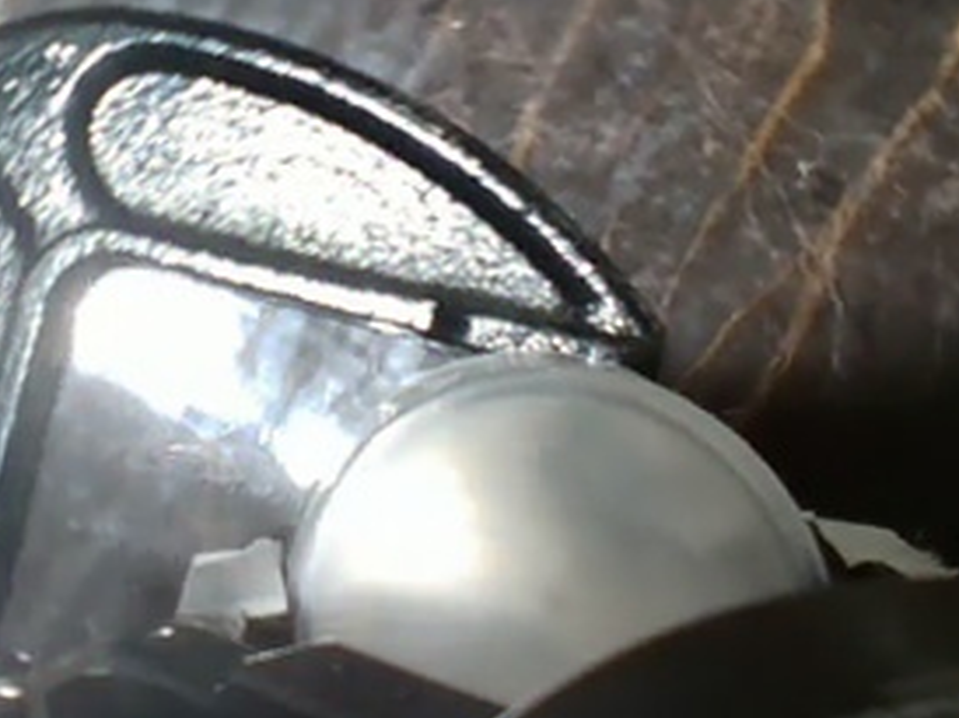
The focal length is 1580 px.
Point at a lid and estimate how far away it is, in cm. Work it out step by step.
Location: (554, 527)
Endpoints: (294, 614), (728, 437)
Size in pixels = √((728 - 294)² + (614 - 437)²) = 469 px
Actual size ≈ 5.7 cm
Distance = focal length · actual size / size in pixels = 1580 · 5.7 / 469 = 19.2 cm
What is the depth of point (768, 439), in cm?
26.6
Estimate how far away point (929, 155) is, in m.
0.267
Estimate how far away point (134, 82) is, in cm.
26.0
